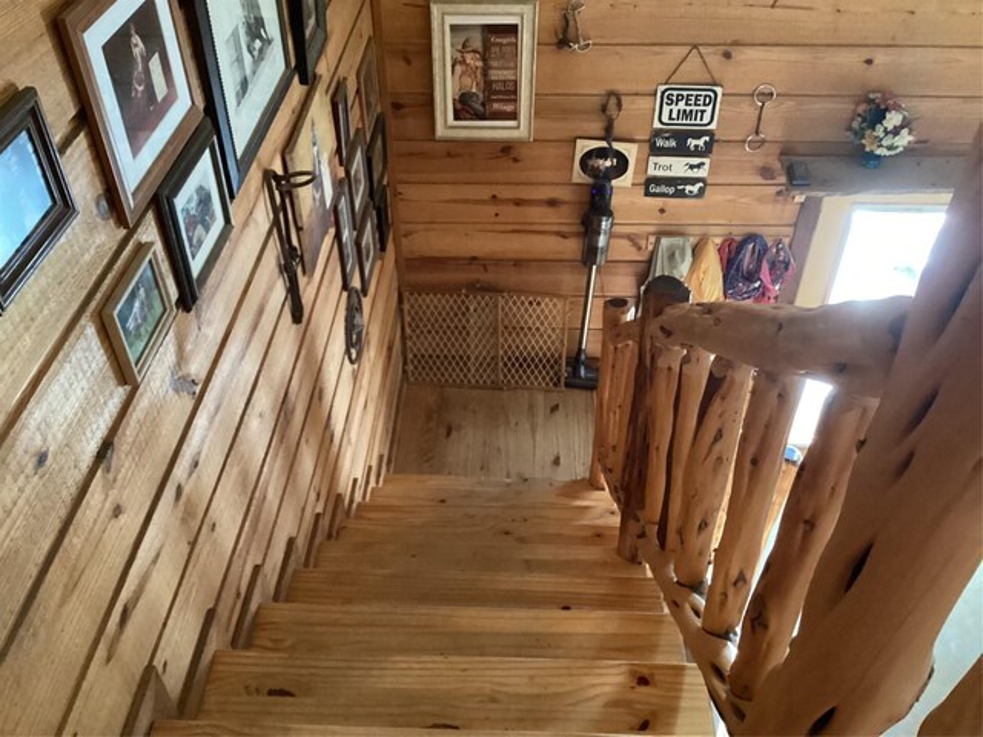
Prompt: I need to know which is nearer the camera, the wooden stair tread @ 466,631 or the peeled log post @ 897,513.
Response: peeled log post

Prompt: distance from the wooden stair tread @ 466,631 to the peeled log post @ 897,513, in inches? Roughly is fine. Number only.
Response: 52

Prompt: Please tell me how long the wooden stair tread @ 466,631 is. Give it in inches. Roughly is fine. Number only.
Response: 40

